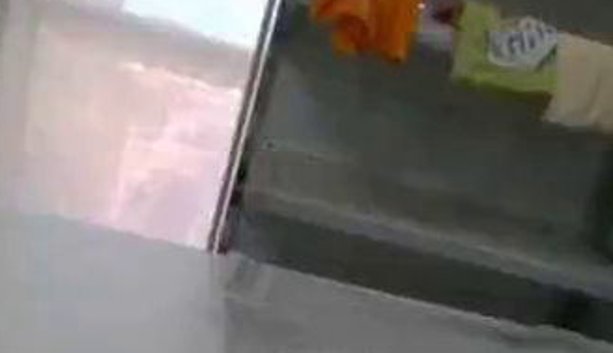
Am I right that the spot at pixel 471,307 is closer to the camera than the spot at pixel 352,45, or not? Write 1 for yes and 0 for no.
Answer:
0
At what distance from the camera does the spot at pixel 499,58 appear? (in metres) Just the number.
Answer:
1.10
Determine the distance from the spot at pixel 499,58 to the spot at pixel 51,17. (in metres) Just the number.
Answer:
1.12
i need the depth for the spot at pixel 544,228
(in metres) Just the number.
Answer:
1.51
